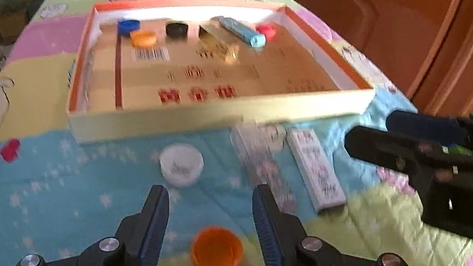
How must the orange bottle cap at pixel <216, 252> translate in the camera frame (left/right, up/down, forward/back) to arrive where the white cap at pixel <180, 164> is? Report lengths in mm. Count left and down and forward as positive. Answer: 25, -48, 40
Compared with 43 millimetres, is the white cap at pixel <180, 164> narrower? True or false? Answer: true
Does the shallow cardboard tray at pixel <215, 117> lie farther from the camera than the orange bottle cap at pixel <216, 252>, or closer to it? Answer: farther
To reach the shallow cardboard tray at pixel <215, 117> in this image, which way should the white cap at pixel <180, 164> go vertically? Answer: up
